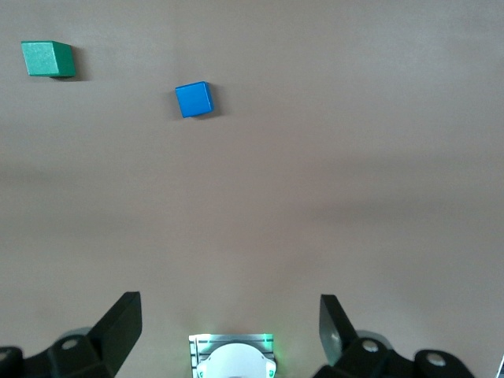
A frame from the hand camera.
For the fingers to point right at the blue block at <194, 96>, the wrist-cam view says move up.
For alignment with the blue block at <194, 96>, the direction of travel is left.
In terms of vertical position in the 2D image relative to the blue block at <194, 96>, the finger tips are further down.
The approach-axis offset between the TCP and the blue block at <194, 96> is 35.1 cm.
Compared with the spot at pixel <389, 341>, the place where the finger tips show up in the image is higher.
